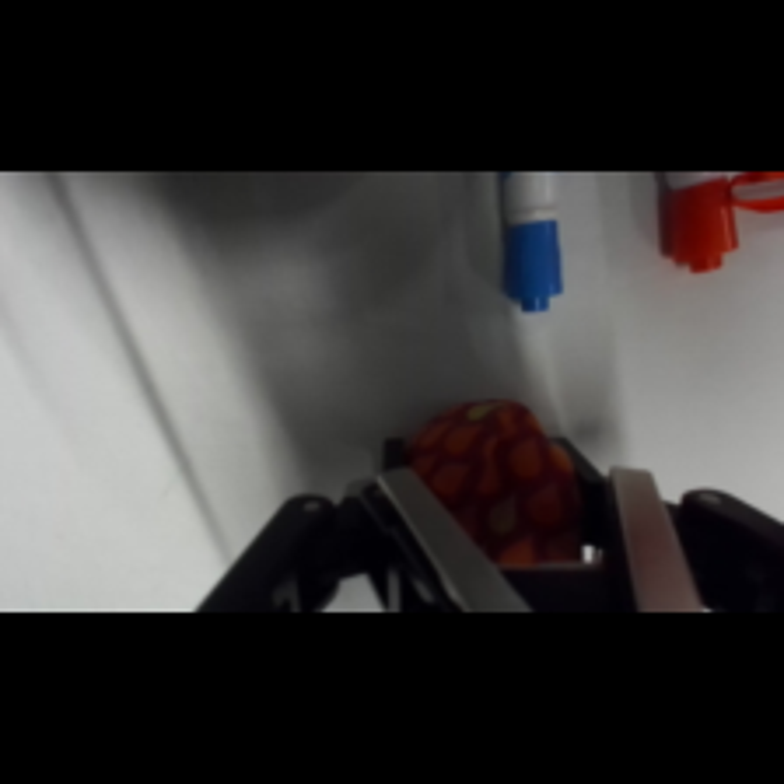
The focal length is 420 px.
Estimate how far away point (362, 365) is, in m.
0.16
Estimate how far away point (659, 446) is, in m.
0.17
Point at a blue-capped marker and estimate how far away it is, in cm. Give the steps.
Location: (533, 271)
Edge pixels: (510, 242), (559, 240)
Span in pixels = sqrt((559 - 510)**2 + (242 - 240)**2) = 49 px
Real span ~ 1.6 cm
Depth = focal length * real span / span in pixels = 420 * 1.6 / 49 = 13.7 cm
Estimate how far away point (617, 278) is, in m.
0.16
